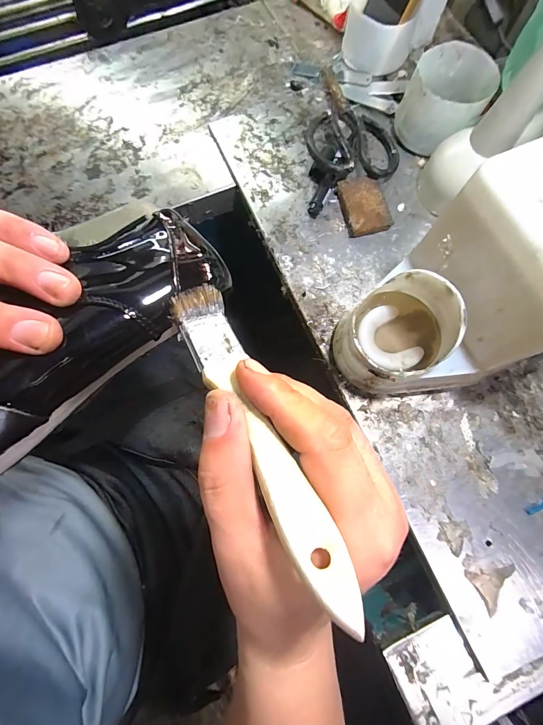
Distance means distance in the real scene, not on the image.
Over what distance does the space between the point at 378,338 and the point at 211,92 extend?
0.407 meters

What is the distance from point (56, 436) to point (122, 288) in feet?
1.017

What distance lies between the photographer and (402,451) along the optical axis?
32.3 cm

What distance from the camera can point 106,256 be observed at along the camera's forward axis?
0.561 feet

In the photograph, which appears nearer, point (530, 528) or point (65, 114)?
point (530, 528)

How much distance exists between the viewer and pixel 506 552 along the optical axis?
300 mm

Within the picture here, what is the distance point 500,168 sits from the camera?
21.4 cm

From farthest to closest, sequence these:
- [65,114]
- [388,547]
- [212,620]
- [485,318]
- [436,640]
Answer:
[65,114] > [212,620] > [436,640] > [485,318] > [388,547]

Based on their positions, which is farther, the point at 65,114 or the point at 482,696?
the point at 65,114

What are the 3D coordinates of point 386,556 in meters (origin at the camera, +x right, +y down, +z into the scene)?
(0.041, 0.069, 0.116)

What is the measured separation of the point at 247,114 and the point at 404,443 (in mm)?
444

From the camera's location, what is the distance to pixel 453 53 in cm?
36.5

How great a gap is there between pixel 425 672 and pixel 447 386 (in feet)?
0.829

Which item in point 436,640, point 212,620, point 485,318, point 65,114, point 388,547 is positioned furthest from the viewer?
point 65,114

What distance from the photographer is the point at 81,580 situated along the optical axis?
11.07 inches

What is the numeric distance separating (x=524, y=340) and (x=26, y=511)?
0.426 m

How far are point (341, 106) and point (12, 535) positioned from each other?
56.6cm

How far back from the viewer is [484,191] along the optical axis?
0.221 m

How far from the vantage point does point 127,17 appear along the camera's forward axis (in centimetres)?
55.8

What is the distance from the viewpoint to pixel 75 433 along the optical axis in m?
0.397

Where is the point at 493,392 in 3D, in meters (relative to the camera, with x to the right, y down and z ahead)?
(0.227, 0.031, 0.333)

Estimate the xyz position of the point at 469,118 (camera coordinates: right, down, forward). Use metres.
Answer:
(0.211, -0.260, 0.348)

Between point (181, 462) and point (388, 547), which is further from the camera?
point (181, 462)
